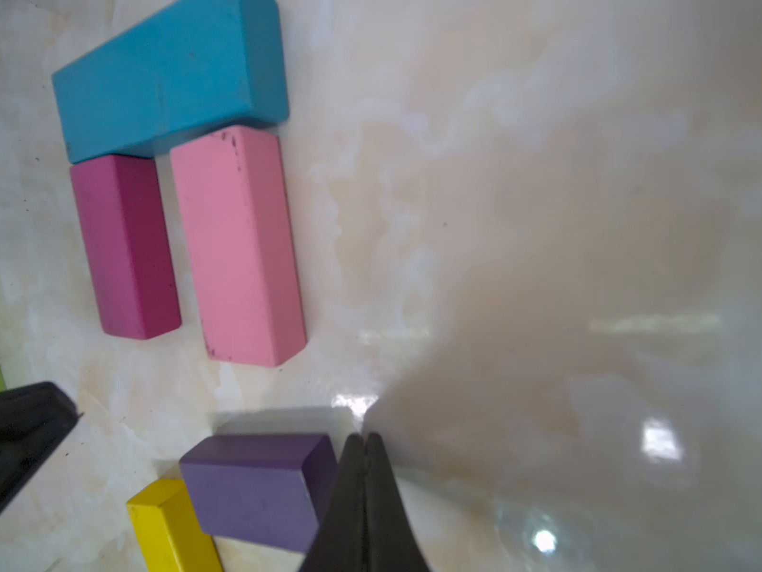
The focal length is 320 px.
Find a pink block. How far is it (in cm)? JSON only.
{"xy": [228, 175], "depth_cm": 8.2}
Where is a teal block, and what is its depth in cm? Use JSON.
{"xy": [187, 76], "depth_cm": 8.5}
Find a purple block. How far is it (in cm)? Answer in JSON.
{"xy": [260, 481], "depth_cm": 9.5}
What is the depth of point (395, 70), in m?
0.076
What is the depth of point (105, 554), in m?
0.198
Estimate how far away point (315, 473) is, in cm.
9.4
